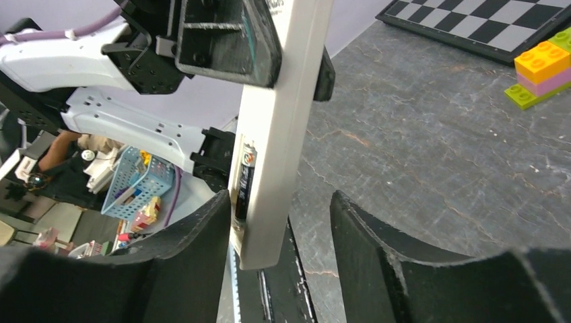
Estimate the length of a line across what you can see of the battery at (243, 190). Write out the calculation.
Physical size ≈ 3.7 cm
Opposite edges: (238, 221), (251, 144)
Size in pixels = √((251 - 238)² + (221 - 144)²) = 78 px
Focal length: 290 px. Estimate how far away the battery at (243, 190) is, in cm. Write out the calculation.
Depth = focal length × physical size / size in pixels = 290 × 3.7 / 78 = 13.8 cm
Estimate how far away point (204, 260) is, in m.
0.10
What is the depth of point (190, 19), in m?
0.15
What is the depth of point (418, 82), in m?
0.45
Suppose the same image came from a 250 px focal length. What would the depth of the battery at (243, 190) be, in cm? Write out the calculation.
Depth = focal length × physical size / size in pixels = 250 × 3.7 / 78 = 11.9 cm
